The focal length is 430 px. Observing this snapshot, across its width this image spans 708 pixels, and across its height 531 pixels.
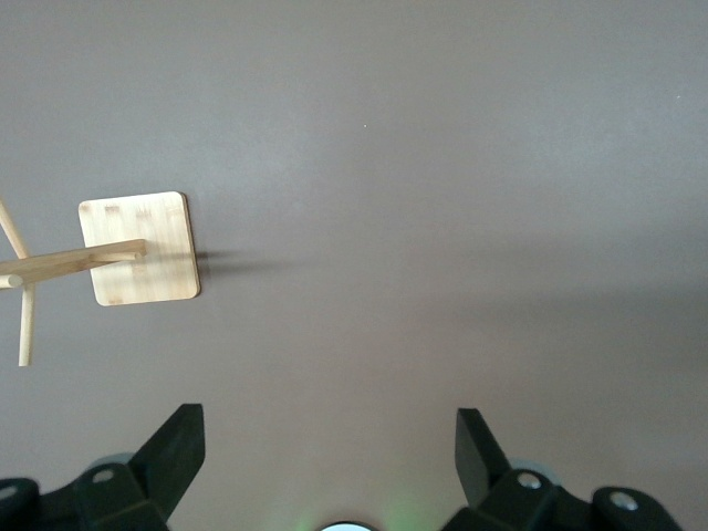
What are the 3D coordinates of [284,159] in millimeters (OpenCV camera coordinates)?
(-104, -158, 615)

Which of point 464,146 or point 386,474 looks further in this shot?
point 386,474

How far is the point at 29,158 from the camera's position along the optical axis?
62.5cm

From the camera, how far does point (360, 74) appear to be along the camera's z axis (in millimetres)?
593

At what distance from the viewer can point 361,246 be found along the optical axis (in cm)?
63.2

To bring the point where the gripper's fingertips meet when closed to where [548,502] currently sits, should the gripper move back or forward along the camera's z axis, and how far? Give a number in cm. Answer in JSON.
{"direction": "back", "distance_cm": 6.5}

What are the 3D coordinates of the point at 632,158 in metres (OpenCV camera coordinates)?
(0.389, -0.158, 0.602)

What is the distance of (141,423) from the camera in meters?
0.691

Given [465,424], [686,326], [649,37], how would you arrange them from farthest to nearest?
1. [686,326]
2. [649,37]
3. [465,424]

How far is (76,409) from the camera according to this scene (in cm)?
69.0

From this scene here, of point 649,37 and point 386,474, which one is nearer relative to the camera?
point 649,37

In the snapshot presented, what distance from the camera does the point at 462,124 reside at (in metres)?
0.600

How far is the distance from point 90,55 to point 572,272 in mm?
759

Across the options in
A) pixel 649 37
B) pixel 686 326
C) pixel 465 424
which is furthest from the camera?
pixel 686 326

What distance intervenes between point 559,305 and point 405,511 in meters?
0.416

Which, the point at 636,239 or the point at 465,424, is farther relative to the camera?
the point at 636,239

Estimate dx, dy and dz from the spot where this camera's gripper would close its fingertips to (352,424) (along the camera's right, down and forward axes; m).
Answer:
(0.002, 0.182, 0.515)

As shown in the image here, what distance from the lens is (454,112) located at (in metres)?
0.598

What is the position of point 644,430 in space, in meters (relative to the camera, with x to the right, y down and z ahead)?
(0.451, 0.252, 0.667)

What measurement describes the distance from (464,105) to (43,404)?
802 mm

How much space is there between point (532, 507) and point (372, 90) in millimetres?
585

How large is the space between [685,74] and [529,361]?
452mm

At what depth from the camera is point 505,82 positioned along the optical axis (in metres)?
0.589

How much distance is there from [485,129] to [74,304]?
671 mm

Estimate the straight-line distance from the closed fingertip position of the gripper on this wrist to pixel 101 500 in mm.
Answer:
82

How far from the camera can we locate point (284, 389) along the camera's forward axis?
2.210 ft

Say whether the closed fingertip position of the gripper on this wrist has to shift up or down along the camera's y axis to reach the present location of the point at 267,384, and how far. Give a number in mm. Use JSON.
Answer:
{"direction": "down", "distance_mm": 117}
